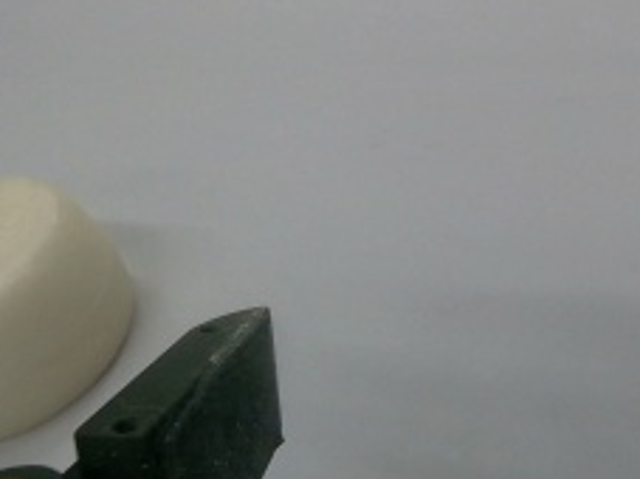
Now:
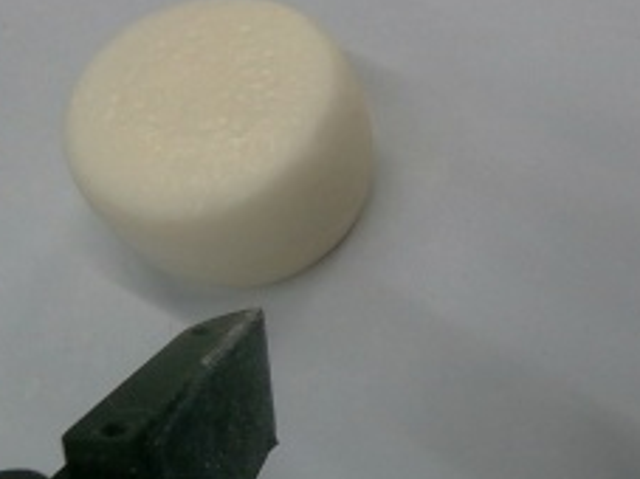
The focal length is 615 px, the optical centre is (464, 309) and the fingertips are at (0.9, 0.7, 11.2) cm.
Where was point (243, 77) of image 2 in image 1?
out of view
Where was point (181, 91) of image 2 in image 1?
out of view
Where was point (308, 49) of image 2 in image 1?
[32, 198]
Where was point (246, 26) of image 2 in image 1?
out of view
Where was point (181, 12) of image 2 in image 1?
out of view
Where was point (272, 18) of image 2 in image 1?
out of view
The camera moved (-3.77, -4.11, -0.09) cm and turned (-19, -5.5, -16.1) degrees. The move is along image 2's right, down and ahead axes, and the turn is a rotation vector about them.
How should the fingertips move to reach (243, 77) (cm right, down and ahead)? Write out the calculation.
In image 1: out of view, so can't triangulate
Depth ≈ 13.0 cm
Right of the camera = (x - centre x) × depth / focal length = (243 - 464) × 13.0 / 615 = -4.7 cm
Down from the camera = (y - centre y) × depth / focal length = (77 - 309) × 13.0 / 615 = -4.9 cm
Offset = (right, down, depth) - fingertips = (-4.7, -4.9, 13.0) - (0.9, 0.7, 11.2) = (-5.6, -5.6, 1.8) cm
Between the fingers? no
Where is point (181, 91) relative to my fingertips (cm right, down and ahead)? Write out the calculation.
In image 1: out of view, so can't triangulate
Depth ≈ 12.9 cm
Right of the camera = (x - centre x) × depth / focal length = (181 - 464) × 12.9 / 615 = -5.9 cm
Down from the camera = (y - centre y) × depth / focal length = (91 - 309) × 12.9 / 615 = -4.6 cm
Offset = (right, down, depth) - fingertips = (-5.9, -4.6, 12.9) - (0.9, 0.7, 11.2) = (-6.8, -5.3, 1.7) cm
Between the fingers? no
